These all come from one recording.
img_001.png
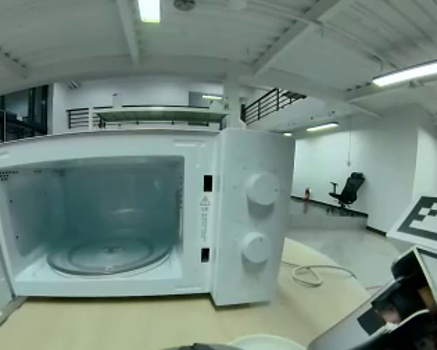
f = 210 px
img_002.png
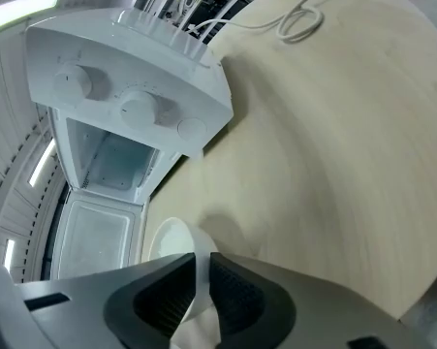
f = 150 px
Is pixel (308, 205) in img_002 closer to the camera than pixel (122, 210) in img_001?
yes
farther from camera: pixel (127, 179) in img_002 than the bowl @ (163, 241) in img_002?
yes
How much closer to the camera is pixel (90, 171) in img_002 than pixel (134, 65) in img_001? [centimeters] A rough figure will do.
286 centimetres
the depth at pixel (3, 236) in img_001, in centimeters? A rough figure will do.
21 centimetres
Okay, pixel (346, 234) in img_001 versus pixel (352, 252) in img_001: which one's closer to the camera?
pixel (352, 252) in img_001
